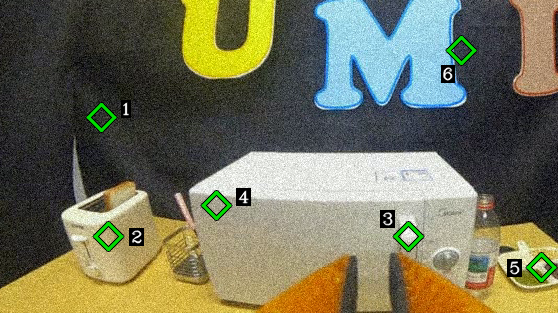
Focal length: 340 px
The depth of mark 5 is 18.7 inches.
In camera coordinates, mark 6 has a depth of 26.1 inches.
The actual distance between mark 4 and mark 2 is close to 11.1 inches.
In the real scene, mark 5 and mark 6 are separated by 22.7 inches, point to point.
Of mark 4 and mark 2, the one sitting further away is mark 2.
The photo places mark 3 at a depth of 15.8 inches.
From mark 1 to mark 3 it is 39.5 inches.
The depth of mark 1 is 40.1 inches.
